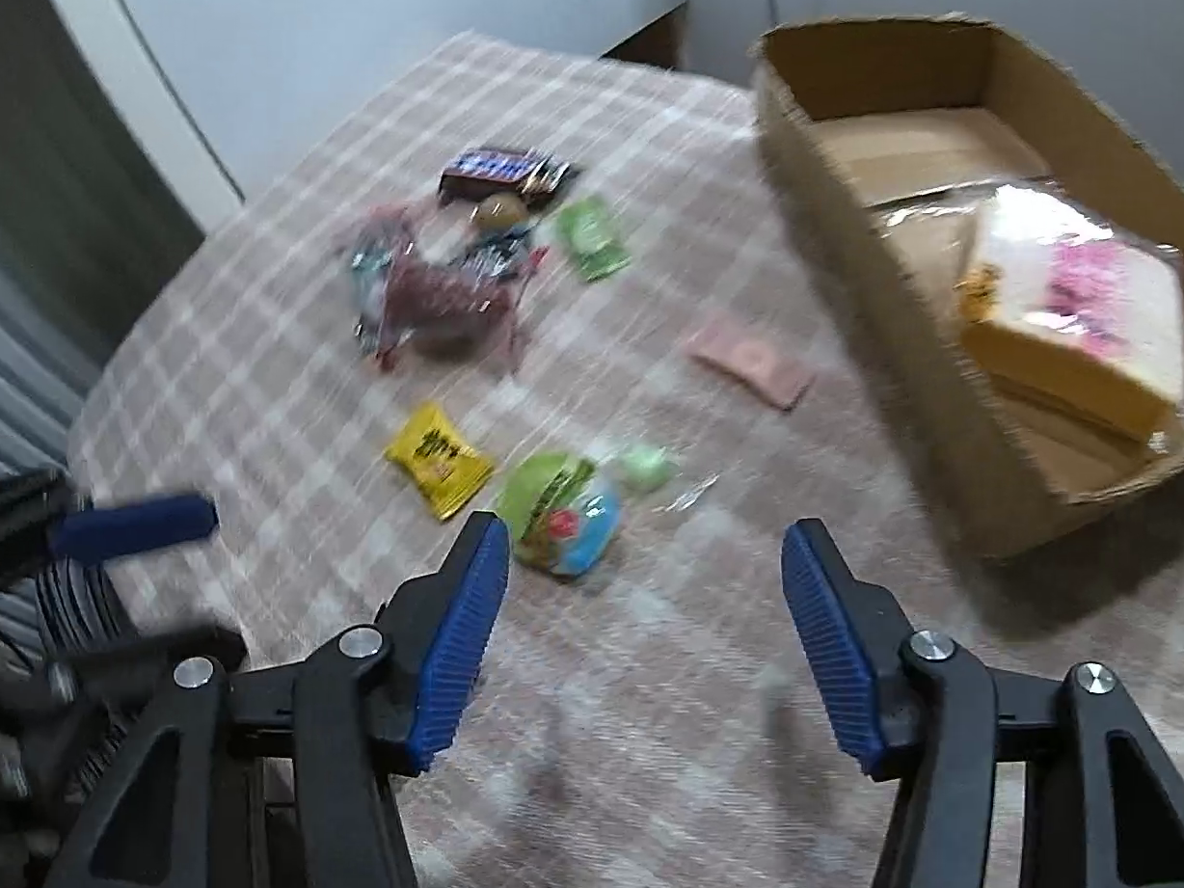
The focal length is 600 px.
Q: If your eyes travel up the frame, which of the green sachet at <594, 236> or the green snack is the final one they meet?
A: the green sachet
Q: Which has fewer pixel columns between it and the image's left edge: the green snack or the pink packet at <746, 361>?
A: the green snack
Q: Slicing the image top to bottom at a point between the green snack and the pink packet at <746, 361>, would the pink packet at <746, 361> be in the left or right half?
A: right
Q: If the lens is focused on the green sachet at <594, 236>, should I tell the photographer to turn the focus farther or nearer to sharpen the green snack?
A: nearer
Q: Suppose the cardboard box at <886, 309> gets bumped leftward in the photo. Does that move it toward the centre?
A: yes
